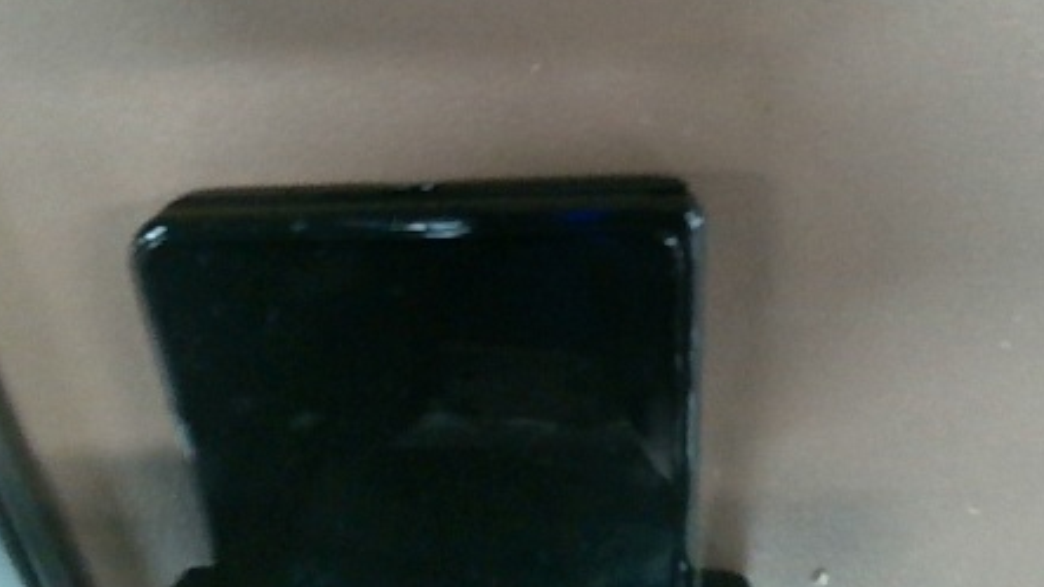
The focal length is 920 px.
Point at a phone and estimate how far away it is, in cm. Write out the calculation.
Position in the image: (432, 385)
Edge pixels: (206, 505), (689, 505)
Apparent size = 689 - 206 = 483 px
Actual size ≈ 6.8 cm
Depth = focal length * actual size / apparent size = 920 * 6.8 / 483 = 13.0 cm
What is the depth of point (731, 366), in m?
0.12
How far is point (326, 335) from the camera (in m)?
0.12
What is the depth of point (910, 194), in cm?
11.2
